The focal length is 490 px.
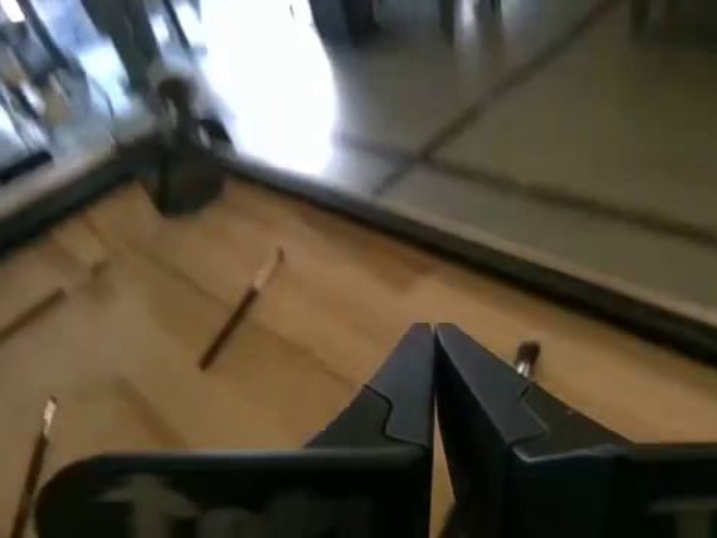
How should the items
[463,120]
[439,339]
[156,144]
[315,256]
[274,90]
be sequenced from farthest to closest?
[274,90]
[463,120]
[156,144]
[315,256]
[439,339]

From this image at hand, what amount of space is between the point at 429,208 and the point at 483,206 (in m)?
0.20

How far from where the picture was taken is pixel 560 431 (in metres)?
0.06

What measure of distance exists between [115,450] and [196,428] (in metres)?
0.06

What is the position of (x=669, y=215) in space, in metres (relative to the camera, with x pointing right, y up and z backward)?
(1.001, 0.171, -1.487)

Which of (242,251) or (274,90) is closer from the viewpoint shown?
(242,251)

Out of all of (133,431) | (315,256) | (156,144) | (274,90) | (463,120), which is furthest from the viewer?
(274,90)

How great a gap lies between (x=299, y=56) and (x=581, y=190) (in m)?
2.47

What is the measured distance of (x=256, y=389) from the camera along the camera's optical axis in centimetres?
36.0

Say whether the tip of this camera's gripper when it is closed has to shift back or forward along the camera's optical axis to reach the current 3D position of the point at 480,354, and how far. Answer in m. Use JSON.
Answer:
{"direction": "back", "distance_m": 0.022}

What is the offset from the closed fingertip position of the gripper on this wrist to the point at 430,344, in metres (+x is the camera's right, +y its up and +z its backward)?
(-0.005, 0.003, 0.017)

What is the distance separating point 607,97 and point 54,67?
3428 mm

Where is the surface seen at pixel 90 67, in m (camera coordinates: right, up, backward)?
(-1.859, 1.400, -3.499)

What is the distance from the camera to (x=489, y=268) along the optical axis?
1.248 feet

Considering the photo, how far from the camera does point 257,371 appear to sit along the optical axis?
1.221 ft

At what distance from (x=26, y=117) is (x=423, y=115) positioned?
2457 millimetres

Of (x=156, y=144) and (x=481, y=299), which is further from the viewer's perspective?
(x=156, y=144)

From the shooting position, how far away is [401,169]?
82.12 inches

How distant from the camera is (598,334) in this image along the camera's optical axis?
0.32 meters

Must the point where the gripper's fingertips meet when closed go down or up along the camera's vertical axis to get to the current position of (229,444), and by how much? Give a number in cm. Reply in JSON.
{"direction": "down", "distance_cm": 9.9}

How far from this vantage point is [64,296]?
503 millimetres

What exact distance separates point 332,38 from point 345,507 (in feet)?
12.30

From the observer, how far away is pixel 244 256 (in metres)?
0.48

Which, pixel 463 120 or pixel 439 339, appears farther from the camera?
pixel 463 120

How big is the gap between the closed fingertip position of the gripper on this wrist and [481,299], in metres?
0.27

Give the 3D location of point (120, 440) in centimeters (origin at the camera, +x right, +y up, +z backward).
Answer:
(-16.8, -12.1, -35.6)

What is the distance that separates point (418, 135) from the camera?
7.420 ft
